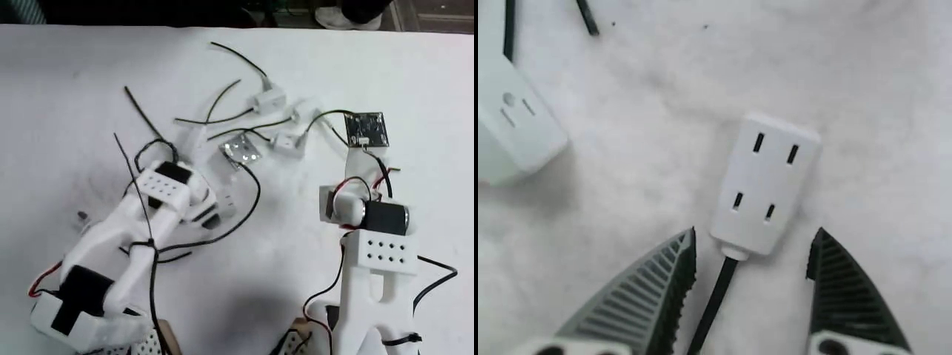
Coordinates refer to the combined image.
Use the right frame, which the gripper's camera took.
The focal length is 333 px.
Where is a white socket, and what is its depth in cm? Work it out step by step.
Location: (762, 185)
Endpoints: (741, 248), (785, 123)
Size in pixels = √((785 - 741)² + (248 - 123)²) = 133 px
Actual size ≈ 5.1 cm
Depth = focal length · actual size / size in pixels = 333 · 5.1 / 133 = 12.8 cm
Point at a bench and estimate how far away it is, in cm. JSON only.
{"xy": [871, 66], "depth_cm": 12.4}
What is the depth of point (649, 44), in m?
0.133
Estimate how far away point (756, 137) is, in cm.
11.6
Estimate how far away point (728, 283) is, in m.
0.145
